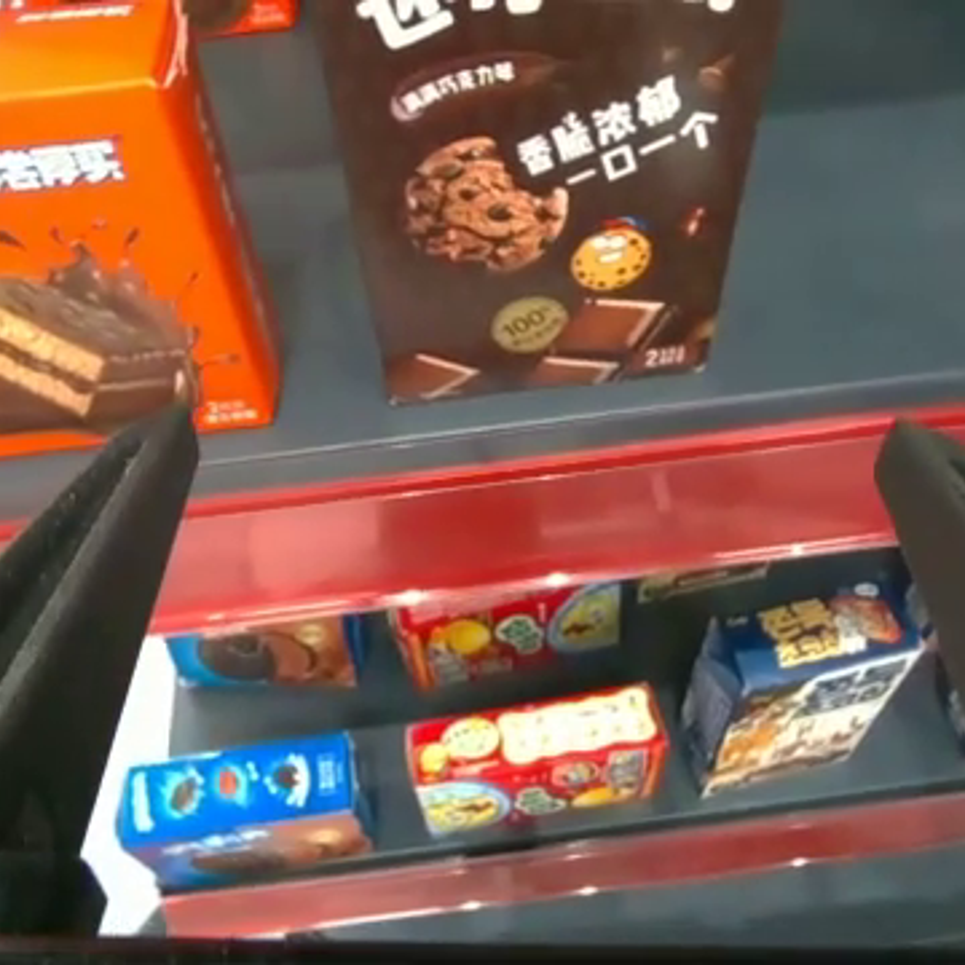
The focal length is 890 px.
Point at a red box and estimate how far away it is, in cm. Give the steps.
Pixel: (524, 762)
Edges: (414, 782), (665, 738)
Size in pixels = √((665 − 414)² + (782 − 738)²) = 255 px
Physical size ≈ 14.0 cm
Distance from the camera = focal length × physical size ÷ size in pixels = 890 × 14.0 ÷ 255 = 48.9 cm
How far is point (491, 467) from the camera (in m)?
0.221
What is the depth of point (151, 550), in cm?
11.0
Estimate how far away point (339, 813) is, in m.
0.477
